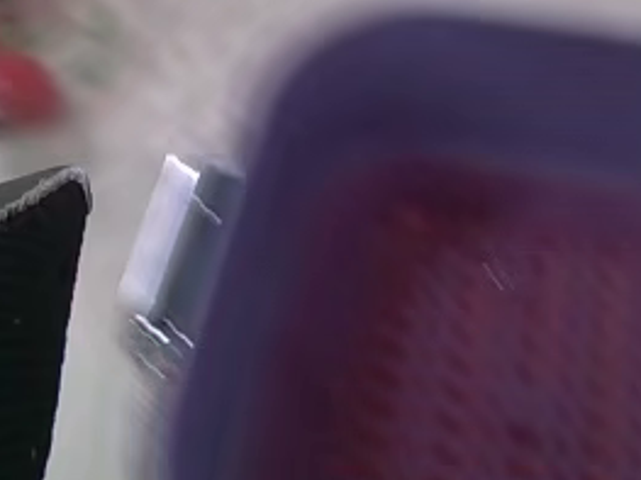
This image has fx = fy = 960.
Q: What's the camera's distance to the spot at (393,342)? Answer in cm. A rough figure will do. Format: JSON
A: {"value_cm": 25}
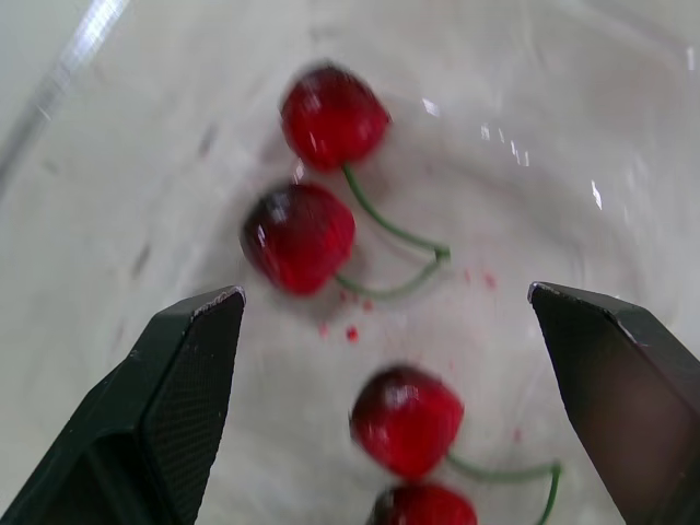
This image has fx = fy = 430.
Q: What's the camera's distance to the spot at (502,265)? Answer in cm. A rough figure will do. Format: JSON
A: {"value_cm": 15}
